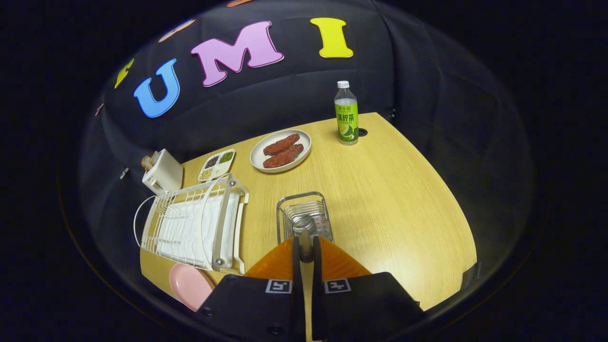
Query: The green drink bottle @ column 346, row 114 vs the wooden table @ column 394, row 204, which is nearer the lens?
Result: The wooden table
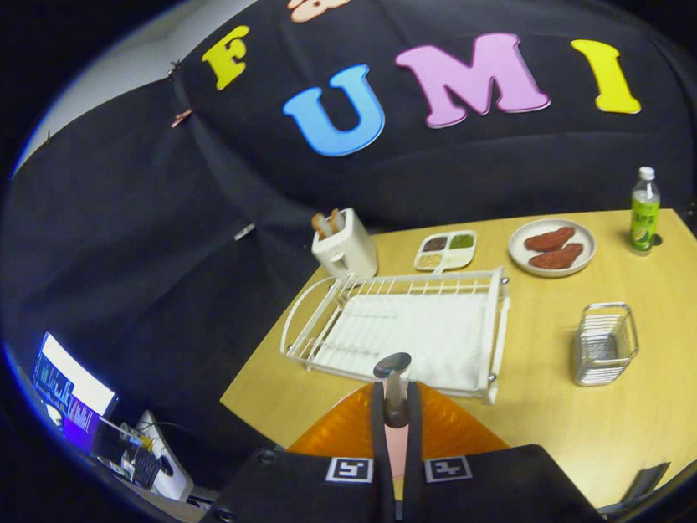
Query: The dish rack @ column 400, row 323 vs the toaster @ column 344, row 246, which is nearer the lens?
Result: The dish rack
